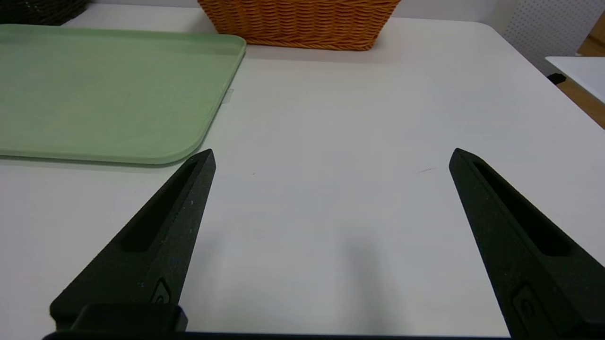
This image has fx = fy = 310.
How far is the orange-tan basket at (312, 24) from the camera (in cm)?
43.1
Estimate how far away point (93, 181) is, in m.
0.234
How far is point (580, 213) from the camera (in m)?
0.231
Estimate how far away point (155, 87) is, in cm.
34.4
